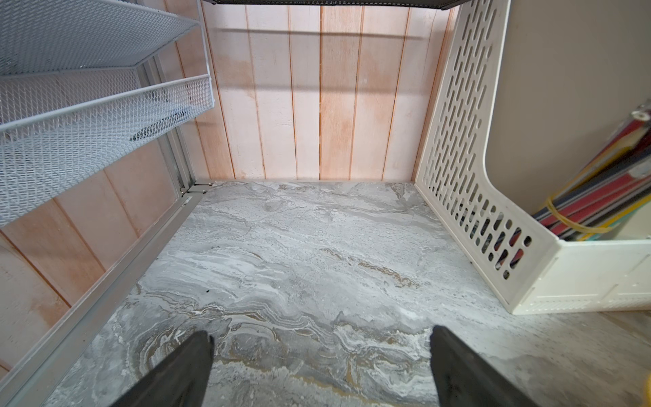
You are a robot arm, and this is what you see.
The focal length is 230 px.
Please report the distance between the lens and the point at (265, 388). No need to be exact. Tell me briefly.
That's 18 cm.
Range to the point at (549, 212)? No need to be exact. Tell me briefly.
About 19 cm from the camera.
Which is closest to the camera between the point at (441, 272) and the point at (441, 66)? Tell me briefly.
Pretty sure it's the point at (441, 272).
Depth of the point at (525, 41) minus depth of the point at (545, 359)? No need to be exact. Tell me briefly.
My estimate is 3 cm.
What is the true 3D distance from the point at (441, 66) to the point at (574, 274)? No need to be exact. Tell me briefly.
Just about 34 cm.
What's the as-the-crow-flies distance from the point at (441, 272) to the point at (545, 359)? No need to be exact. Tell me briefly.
Close to 10 cm.
